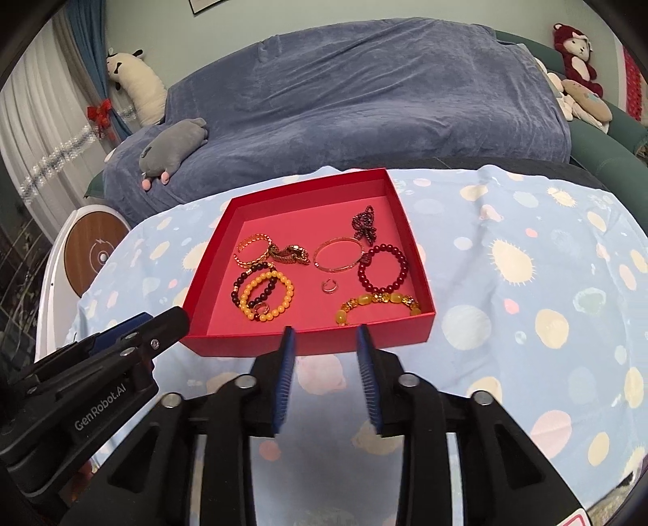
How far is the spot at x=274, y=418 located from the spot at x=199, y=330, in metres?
My estimate is 0.226m.

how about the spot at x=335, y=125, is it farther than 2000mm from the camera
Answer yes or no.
no

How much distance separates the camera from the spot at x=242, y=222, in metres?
Depth: 0.393m.

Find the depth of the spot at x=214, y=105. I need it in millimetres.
Roughly 1117mm.

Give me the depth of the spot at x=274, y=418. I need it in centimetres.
I'd estimate 6.7cm.

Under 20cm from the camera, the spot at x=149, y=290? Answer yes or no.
no

